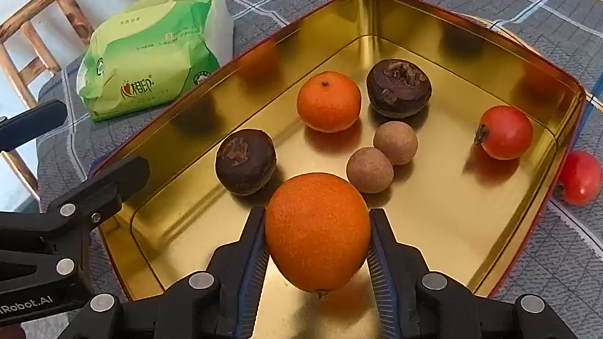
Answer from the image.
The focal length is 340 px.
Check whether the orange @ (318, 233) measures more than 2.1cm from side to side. yes
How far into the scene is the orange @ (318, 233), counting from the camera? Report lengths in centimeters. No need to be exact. 10cm
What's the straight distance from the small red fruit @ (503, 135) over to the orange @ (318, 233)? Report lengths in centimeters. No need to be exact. 13cm
